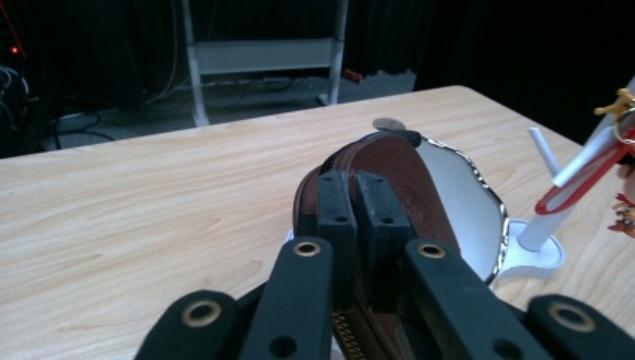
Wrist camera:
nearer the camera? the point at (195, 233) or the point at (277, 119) The point at (195, 233).
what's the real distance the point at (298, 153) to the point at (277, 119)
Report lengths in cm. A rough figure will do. ~9 cm.
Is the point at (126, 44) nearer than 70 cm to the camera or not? No.
